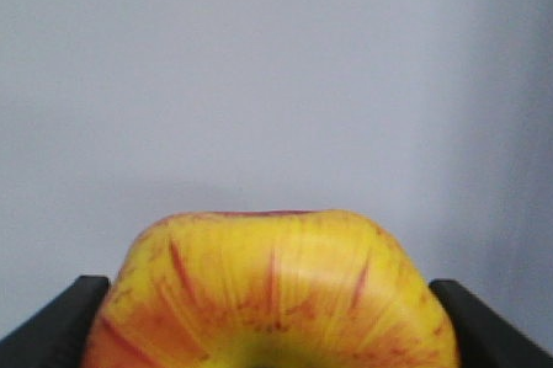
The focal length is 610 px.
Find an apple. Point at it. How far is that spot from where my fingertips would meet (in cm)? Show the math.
Where the fingertips would meet: at (273, 324), depth ≈ 12.0 cm
Apple: at (270, 348), depth ≈ 9.3 cm
Ahead = object depth - fingertip depth = 9.3 - 12.0 = -2.7 cm
Right of the fingertips ≈ -0.1 cm
Down from the fingertips ≈ -0.3 cm
Straight-line distance = √(ahead² + right² + down²) = √((-2.7)² + (-0.1)² + (-0.3)²) = 2.7 cm
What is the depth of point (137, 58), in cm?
17.7
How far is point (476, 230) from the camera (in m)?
0.179
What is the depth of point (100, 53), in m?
0.178
